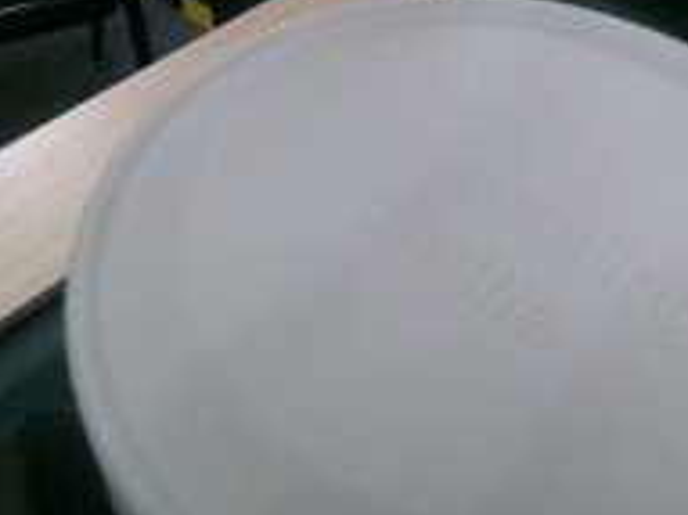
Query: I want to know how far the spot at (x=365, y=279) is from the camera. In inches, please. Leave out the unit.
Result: 2.9
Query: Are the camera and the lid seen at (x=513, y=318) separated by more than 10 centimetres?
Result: no
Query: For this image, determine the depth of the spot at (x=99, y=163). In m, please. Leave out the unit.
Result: 0.422
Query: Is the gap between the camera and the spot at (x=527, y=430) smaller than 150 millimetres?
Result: yes
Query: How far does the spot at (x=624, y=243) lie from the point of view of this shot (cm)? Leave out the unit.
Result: 7.5
